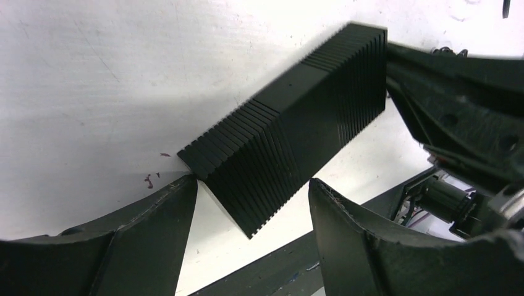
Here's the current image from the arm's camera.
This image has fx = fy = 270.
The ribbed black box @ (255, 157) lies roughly 18 mm from the fingertips.
